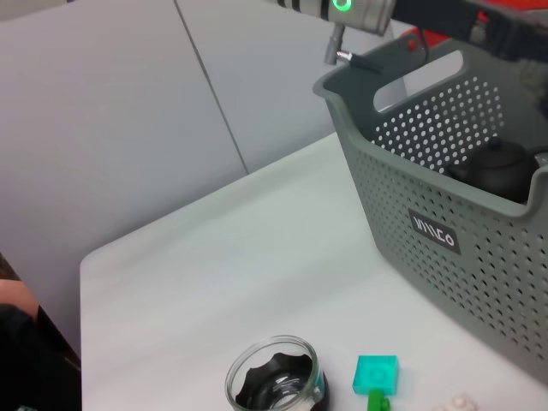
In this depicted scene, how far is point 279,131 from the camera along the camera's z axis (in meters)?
0.886

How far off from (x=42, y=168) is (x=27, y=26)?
204 millimetres

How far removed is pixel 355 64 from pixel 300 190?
0.272 metres

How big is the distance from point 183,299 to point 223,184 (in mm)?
314

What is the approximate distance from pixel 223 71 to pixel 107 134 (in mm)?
204

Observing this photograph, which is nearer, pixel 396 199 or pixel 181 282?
pixel 396 199

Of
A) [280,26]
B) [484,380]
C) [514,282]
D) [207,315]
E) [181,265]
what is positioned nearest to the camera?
[514,282]

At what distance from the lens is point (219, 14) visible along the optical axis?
2.574ft

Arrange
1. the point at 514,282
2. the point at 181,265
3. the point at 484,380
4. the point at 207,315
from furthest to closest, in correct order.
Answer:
the point at 181,265 > the point at 207,315 > the point at 484,380 > the point at 514,282

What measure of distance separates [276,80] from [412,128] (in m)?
0.354

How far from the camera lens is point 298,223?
0.669 metres

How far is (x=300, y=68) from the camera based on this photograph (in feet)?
2.804

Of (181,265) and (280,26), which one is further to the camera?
(280,26)

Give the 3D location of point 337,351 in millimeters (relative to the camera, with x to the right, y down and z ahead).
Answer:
(51, 126, 457)

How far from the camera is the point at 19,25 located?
71.0 centimetres

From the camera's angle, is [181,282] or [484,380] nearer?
[484,380]

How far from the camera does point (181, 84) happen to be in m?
0.806

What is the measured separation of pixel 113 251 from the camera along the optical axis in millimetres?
796

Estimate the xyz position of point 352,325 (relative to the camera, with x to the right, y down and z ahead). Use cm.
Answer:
(6.7, 10.8, 47.7)

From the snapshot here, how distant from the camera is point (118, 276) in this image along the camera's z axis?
724mm

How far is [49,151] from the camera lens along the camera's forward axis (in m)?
0.785

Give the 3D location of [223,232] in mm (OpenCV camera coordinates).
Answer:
(-78, 34, 721)

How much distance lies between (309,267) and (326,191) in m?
0.165
